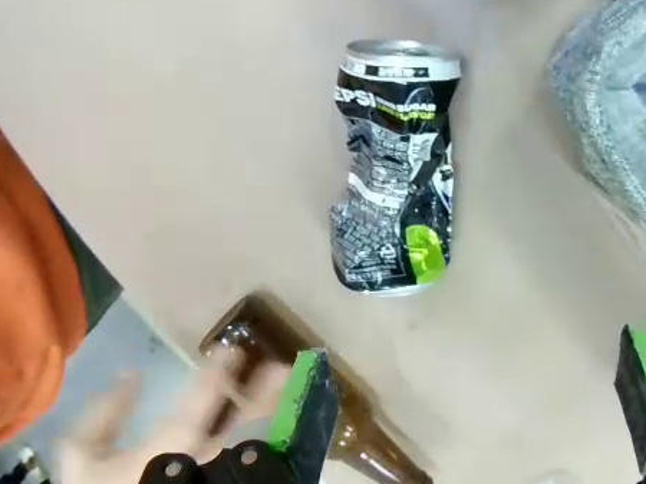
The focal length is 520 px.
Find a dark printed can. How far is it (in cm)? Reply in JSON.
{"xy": [398, 85], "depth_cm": 21.3}
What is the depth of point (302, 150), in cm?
29.2
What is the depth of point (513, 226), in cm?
28.6
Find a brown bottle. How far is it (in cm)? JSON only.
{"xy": [254, 326], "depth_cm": 30.6}
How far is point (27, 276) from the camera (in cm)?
36.7
